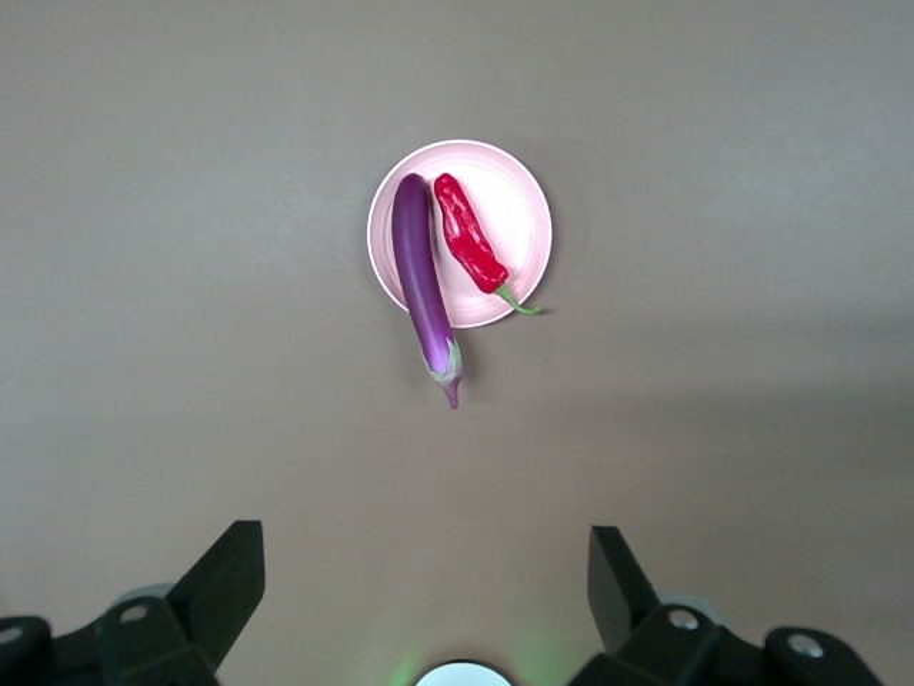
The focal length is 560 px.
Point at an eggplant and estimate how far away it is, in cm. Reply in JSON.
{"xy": [410, 220], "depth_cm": 57.0}
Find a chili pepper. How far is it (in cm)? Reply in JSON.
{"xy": [464, 236], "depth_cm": 58.1}
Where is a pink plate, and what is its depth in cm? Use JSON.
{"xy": [506, 196], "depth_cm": 59.9}
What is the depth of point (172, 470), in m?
0.687
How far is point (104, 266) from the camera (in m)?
0.650
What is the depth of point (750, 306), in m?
0.607
